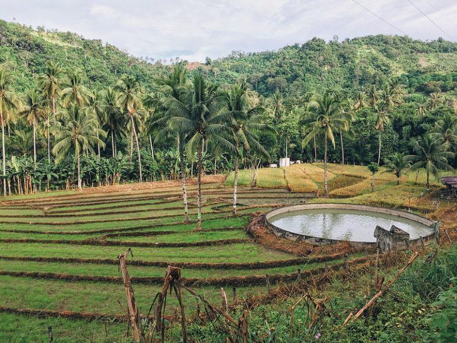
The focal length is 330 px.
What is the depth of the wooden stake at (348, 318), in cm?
554.7
